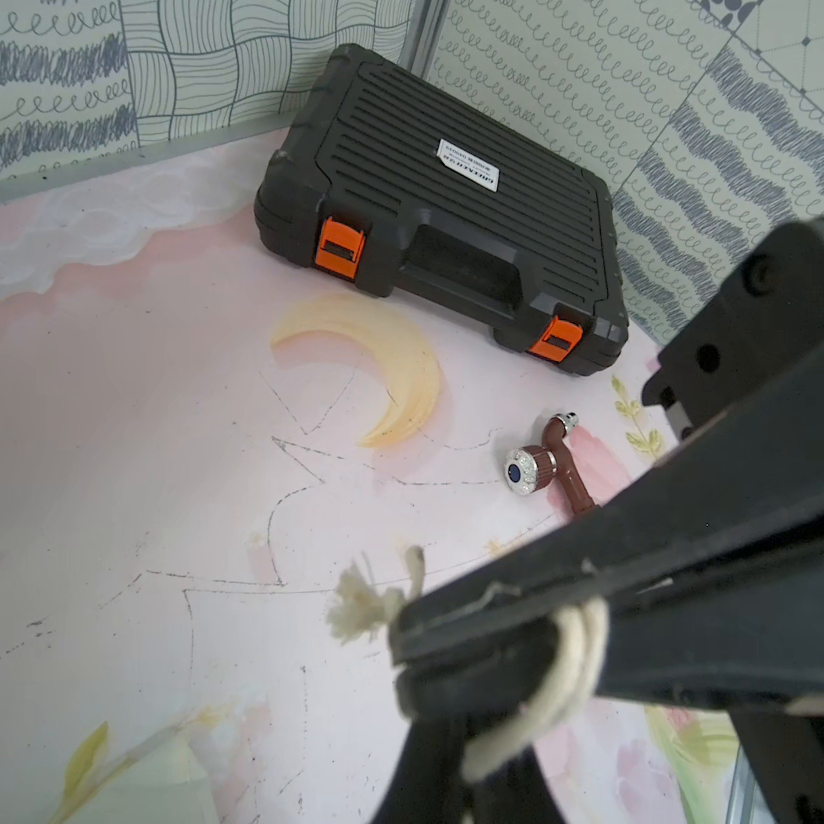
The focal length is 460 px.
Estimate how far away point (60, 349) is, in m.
0.322
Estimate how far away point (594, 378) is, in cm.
53.6
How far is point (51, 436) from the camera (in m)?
0.296
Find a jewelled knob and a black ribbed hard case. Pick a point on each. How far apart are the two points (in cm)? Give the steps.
Jewelled knob: pixel (536, 472), depth: about 39.4 cm
Black ribbed hard case: pixel (444, 213), depth: about 43.9 cm
Offset in the image plane: about 23.7 cm
Depth offset = 43.9 - 39.4 = 4.5 cm
Distance = sqrt(offset in the image plane^2 + depth offset^2) = sqrt(23.7^2 + 4.5^2) = 24.1 cm
